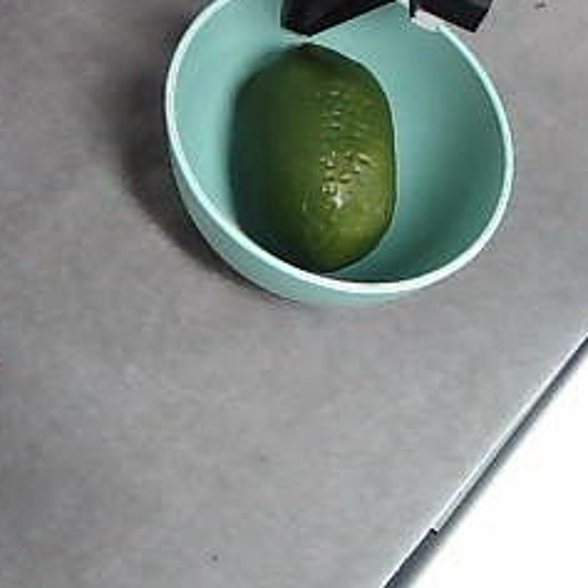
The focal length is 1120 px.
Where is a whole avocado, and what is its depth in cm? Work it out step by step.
Pixel: (316, 152)
Edges: (234, 158), (395, 158)
Span in the image = 395 − 234 = 161 px
True span ≈ 5.7 cm
Distance = focal length × true span / span in the image = 1120 × 5.7 / 161 = 39.7 cm
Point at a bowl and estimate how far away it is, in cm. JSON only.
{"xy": [452, 174], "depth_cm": 41.1}
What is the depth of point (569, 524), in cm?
42.1
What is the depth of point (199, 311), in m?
0.398
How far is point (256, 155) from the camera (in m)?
0.385
